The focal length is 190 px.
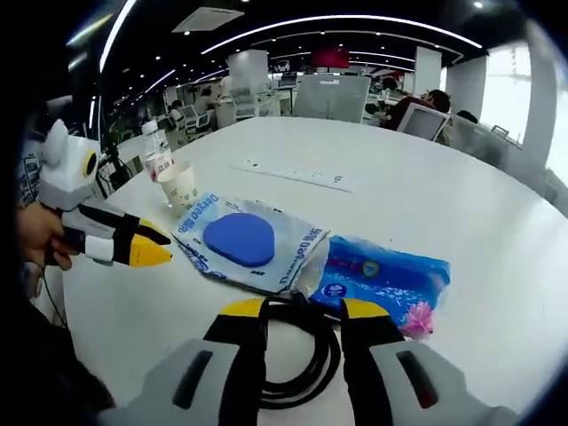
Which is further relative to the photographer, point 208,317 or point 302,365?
point 208,317

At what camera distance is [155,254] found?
14.1 cm

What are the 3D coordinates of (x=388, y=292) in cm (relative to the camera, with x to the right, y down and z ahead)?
(8.9, 7.8, 16.7)

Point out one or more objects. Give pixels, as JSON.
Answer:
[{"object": "black cable", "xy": [297, 355]}]

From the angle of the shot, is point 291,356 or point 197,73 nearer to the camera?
point 291,356

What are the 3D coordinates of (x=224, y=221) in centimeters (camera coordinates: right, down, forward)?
(-11.5, 0.7, 26.4)

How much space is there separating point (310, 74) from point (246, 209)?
1.033 metres

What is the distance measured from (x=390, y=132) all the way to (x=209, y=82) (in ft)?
18.632

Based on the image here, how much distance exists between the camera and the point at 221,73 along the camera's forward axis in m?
3.867

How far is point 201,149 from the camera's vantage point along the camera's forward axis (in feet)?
1.993

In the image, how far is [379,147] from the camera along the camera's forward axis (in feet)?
1.766

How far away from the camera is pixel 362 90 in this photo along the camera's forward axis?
0.766 metres

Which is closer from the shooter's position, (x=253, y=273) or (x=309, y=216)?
(x=253, y=273)

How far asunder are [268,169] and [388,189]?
0.873 feet

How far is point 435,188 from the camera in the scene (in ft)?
1.163

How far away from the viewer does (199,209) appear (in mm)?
274

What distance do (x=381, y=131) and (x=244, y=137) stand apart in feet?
1.887

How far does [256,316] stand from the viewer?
83 millimetres
